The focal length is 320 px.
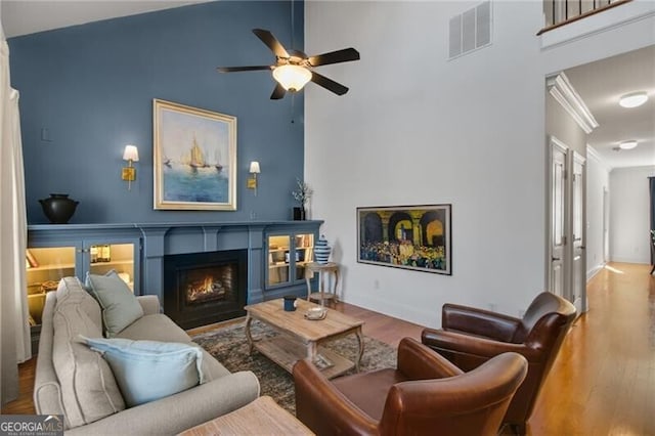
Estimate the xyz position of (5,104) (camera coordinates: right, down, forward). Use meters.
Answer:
(-2.30, -0.81, 2.28)

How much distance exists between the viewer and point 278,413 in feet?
3.75

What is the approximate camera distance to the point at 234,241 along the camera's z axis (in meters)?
4.34

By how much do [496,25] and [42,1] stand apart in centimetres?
426

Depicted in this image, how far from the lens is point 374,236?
14.8 feet

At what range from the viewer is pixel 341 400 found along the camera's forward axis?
1364mm

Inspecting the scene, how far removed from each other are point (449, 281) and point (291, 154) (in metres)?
3.28

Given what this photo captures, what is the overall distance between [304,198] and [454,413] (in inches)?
182

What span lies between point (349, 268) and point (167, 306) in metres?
2.53

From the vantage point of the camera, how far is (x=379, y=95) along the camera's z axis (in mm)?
4410

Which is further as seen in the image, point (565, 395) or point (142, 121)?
point (142, 121)

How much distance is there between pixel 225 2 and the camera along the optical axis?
15.4ft

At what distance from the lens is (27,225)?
2906 mm

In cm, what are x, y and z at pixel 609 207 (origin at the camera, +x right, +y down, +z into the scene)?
(772, -29, 873)

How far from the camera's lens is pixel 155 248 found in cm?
366

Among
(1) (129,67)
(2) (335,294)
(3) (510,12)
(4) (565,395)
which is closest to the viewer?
(4) (565,395)

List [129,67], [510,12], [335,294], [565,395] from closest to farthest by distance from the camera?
1. [565,395]
2. [510,12]
3. [129,67]
4. [335,294]

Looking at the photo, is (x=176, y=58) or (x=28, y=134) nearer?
(x=28, y=134)

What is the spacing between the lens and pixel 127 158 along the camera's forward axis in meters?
3.74

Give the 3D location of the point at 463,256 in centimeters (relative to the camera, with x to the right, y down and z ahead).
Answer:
(151, 43, 356)

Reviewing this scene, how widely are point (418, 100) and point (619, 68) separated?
1.86 meters

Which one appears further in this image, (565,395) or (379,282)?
(379,282)

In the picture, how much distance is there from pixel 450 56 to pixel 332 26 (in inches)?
93.5
